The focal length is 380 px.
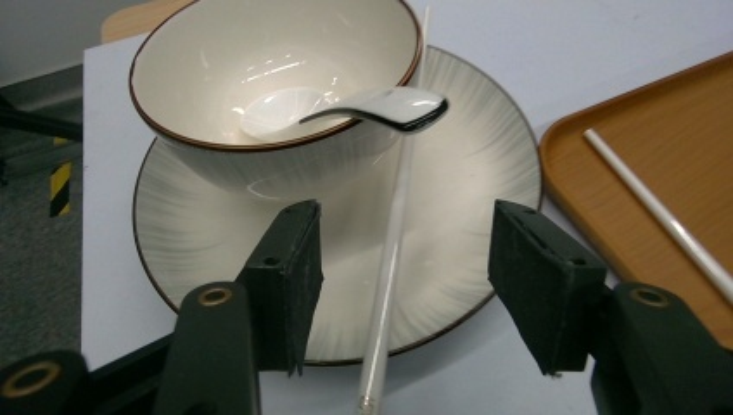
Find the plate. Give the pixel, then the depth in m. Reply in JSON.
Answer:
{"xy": [483, 189], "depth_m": 0.177}

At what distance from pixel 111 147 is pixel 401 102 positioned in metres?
0.203

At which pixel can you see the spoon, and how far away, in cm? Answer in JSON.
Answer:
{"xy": [363, 108], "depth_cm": 10.9}

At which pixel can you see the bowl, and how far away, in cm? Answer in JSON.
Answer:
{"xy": [260, 78], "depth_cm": 18.5}

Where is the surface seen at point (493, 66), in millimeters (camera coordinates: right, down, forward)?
(81, -90, 239)

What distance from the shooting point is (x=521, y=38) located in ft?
0.831

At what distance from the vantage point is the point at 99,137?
0.747ft

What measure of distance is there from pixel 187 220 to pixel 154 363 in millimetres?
121

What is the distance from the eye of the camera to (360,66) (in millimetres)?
180

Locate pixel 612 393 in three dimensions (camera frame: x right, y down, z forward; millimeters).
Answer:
(42, 31, 63)

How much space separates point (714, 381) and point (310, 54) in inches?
7.31

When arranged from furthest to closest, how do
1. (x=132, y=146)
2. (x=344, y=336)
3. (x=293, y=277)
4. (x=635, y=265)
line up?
1. (x=132, y=146)
2. (x=635, y=265)
3. (x=344, y=336)
4. (x=293, y=277)

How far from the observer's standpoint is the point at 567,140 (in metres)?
0.197

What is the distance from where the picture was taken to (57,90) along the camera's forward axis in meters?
1.118

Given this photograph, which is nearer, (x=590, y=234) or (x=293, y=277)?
(x=293, y=277)

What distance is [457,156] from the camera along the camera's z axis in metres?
0.191

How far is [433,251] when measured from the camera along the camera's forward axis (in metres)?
0.165

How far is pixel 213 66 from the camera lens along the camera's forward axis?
0.567 ft

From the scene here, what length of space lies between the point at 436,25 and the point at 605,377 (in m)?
0.259

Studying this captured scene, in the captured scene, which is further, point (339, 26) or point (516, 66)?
point (516, 66)

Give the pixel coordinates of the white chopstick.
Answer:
[391,251]
